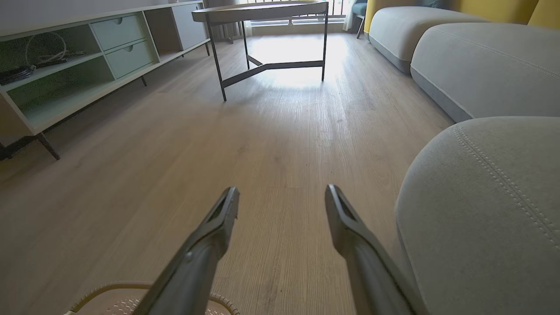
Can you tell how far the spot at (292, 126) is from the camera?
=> 102 centimetres
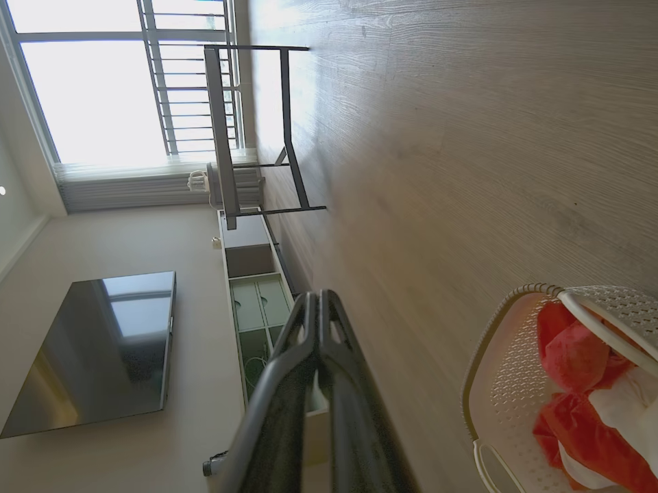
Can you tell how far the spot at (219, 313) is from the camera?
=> 215 centimetres
